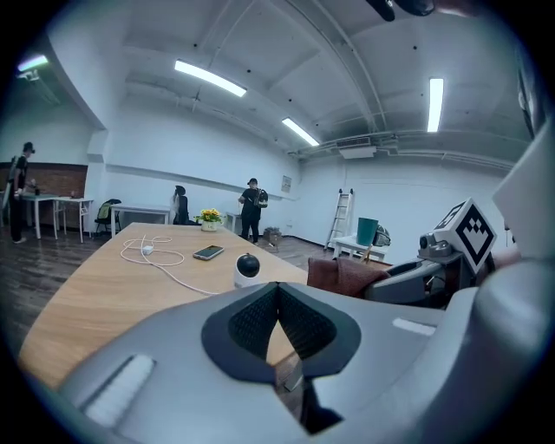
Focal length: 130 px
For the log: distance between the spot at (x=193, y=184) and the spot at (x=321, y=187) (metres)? 3.76
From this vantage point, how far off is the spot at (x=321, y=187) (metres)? 4.20
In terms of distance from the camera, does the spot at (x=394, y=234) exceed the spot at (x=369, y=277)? Yes
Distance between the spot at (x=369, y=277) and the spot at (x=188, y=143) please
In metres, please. 3.56
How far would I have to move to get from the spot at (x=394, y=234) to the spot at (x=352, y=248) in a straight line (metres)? 2.45
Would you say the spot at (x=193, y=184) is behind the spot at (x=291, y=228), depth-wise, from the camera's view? No
